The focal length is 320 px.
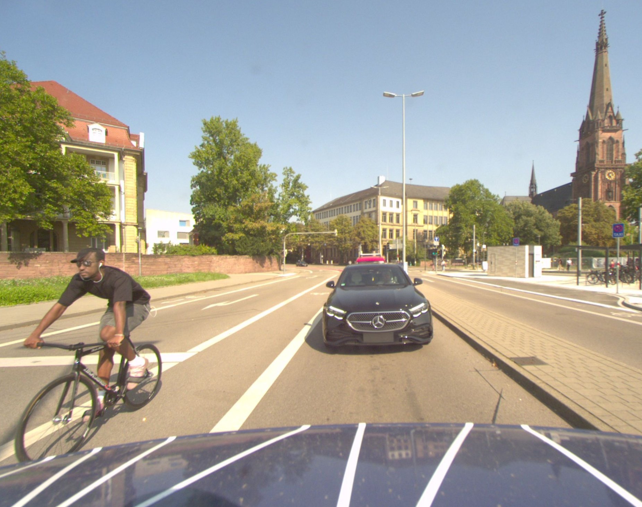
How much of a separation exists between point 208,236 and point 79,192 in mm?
32144

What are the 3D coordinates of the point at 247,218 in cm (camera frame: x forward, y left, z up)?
(4894, 1053, 500)

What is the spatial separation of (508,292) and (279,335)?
12.8 m

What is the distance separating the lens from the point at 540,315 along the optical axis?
837cm

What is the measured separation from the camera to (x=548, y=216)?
67144 mm

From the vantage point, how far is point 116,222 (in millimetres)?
40157

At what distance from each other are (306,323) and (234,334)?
6.19 ft

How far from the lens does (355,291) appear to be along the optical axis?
7581 millimetres

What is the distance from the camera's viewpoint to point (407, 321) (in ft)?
16.8

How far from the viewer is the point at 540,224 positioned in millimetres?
67691

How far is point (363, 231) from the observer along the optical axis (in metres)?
76.4

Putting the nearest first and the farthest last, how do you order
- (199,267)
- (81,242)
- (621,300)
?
(621,300), (199,267), (81,242)

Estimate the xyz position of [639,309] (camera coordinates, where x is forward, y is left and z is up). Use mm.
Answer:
(8663, -10034, -1762)

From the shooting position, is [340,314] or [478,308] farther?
[478,308]

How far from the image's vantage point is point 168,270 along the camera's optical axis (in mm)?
34182

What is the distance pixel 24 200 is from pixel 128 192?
1811 centimetres

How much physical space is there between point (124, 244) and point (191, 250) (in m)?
12.8

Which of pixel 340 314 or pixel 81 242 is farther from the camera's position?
pixel 81 242

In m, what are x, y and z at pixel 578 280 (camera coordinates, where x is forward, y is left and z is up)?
(21.54, -19.53, -2.07)

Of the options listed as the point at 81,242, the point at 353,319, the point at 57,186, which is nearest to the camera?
the point at 353,319

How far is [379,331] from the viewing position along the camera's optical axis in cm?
489

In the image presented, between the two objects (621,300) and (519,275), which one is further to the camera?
(519,275)

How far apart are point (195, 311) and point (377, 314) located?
882 centimetres
